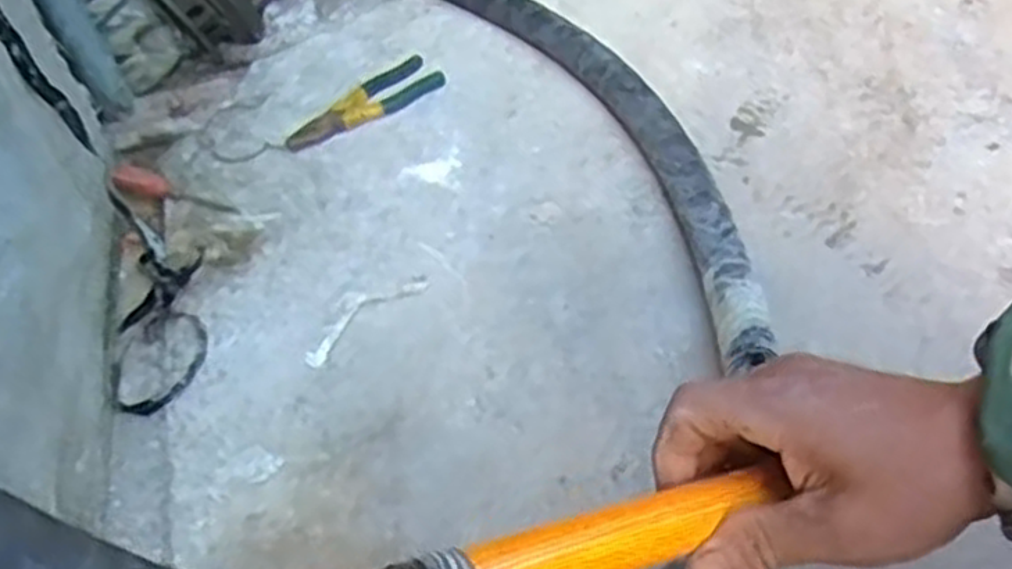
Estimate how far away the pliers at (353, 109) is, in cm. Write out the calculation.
Edges: (289, 150), (438, 71)
Real size parallel to the image plane ≈ 19.4 cm
Apparent size = √((438 - 289)² + (150 - 71)²) = 169 px
Focal length ≈ 950 px
Distance = focal length · real size / apparent size = 950 · 19.4 / 169 = 109.1 cm
